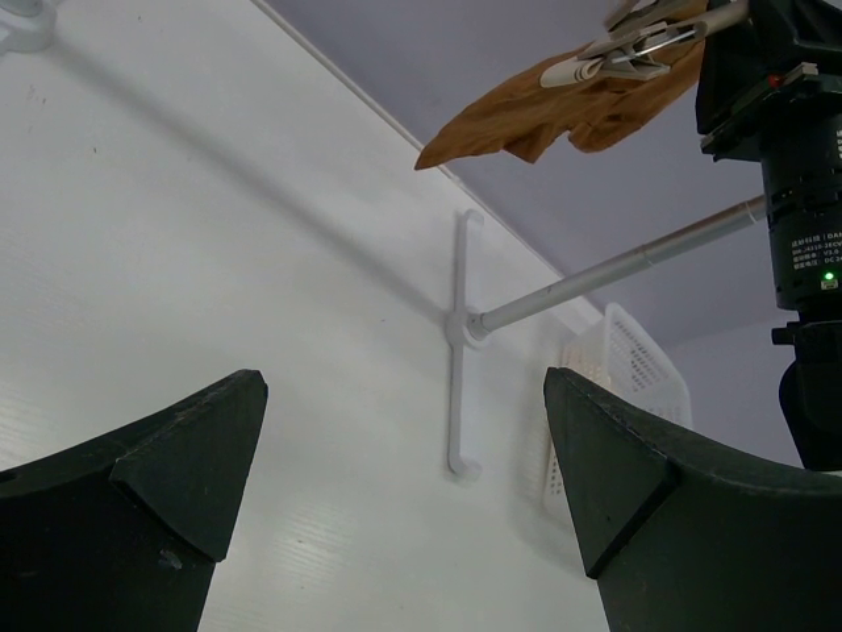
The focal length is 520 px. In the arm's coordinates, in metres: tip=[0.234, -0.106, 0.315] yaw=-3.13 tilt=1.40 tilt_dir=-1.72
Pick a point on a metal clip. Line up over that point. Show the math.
Metal clip: at (619, 53)
Where the gripper would land: (113, 489)
Offset right in the image ≈ 0.127 m
Offset up in the image ≈ 0.219 m
Image right, in the arm's axes = (cos(yaw), sin(yaw)) = (cos(-3.13), sin(-3.13)) = (-1.000, -0.012)
Image up, in the arm's axes = (-sin(yaw), cos(yaw)) = (0.012, -1.000)
Move = offset right · image right + offset up · image up = 0.127 · (-1.000, -0.012) + 0.219 · (0.012, -1.000) = (-0.124, -0.221) m
Goal = tip + move = (0.234, -0.106) + (-0.124, -0.221) = (0.110, -0.327) m
Length of the move = √((-0.124)² + (-0.221)²) = 0.253 m
Lined up already (within 0.02 m)? 0.253 ≥ 0.02, so no
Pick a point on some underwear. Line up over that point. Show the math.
Underwear: at (526, 119)
Where the gripper would land: (113, 489)
Offset right in the image ≈ 0.153 m
Offset up in the image ≈ 0.251 m
Image right, in the arm's axes = (cos(yaw), sin(yaw)) = (cos(-3.13), sin(-3.13)) = (-1.000, -0.012)
Image up, in the arm's axes = (-sin(yaw), cos(yaw)) = (0.012, -1.000)
Move = offset right · image right + offset up · image up = 0.153 · (-1.000, -0.012) + 0.251 · (0.012, -1.000) = (-0.150, -0.253) m
Goal = tip + move = (0.234, -0.106) + (-0.150, -0.253) = (0.084, -0.359) m
Length of the move = √((-0.150)² + (-0.253)²) = 0.294 m
Lined up already (within 0.02 m)? 0.294 ≥ 0.02, so no
